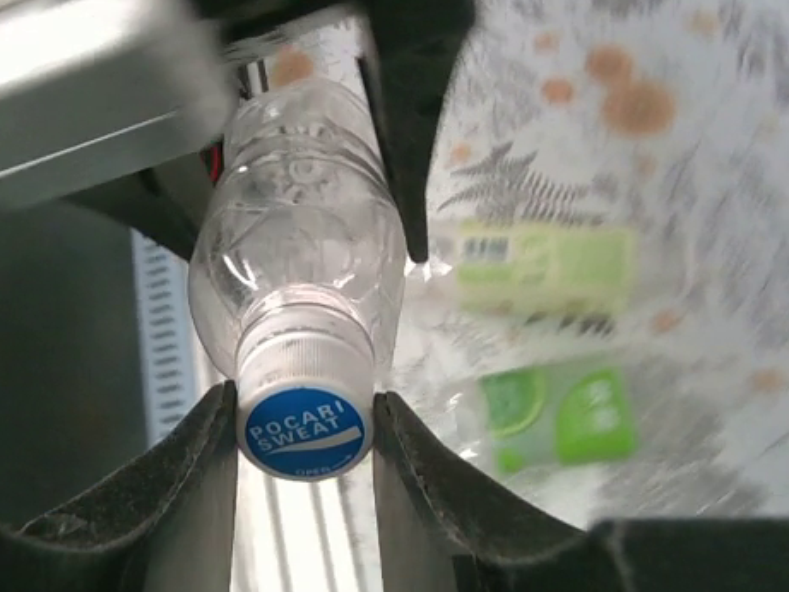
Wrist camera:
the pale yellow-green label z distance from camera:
38.6 cm
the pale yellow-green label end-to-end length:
9.6 cm
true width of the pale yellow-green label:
5.2 cm
